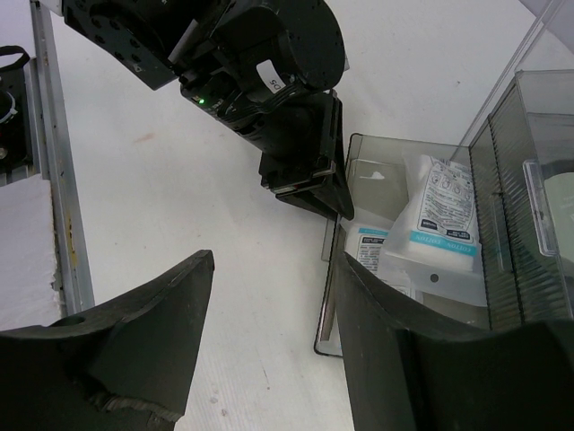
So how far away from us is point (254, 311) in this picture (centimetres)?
37.8 centimeters

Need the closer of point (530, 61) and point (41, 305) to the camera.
point (41, 305)

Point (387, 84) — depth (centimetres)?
48.5 centimeters

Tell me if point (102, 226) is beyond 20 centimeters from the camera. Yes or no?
yes

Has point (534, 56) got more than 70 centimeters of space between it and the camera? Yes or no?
no

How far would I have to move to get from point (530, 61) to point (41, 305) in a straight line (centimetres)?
69.9 centimeters

